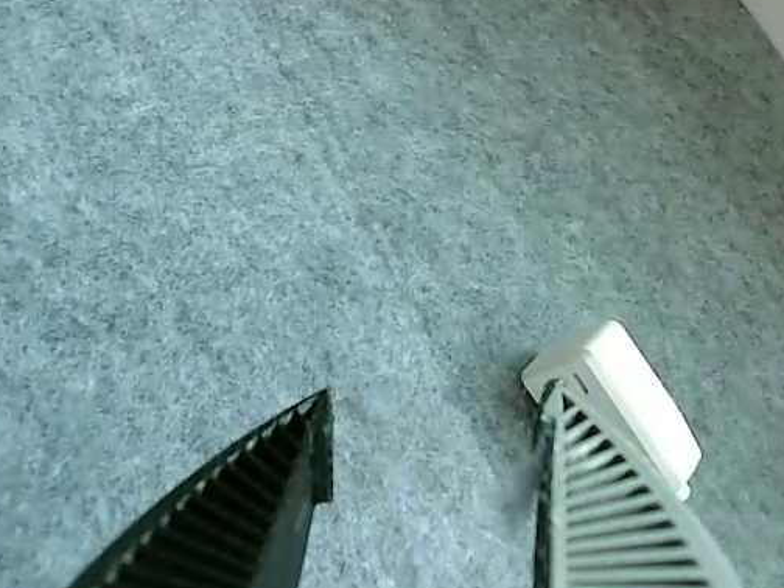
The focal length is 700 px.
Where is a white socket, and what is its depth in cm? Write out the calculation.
Location: (618, 397)
Opposite edges: (552, 345), (699, 445)
Apparent span = √((699 − 552)² + (445 − 345)²) = 178 px
Real span ≈ 5.0 cm
Depth = focal length × real span / apparent span = 700 × 5.0 / 178 = 19.7 cm
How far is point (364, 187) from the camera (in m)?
0.229
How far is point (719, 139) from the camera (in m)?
0.327
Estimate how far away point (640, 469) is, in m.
0.105
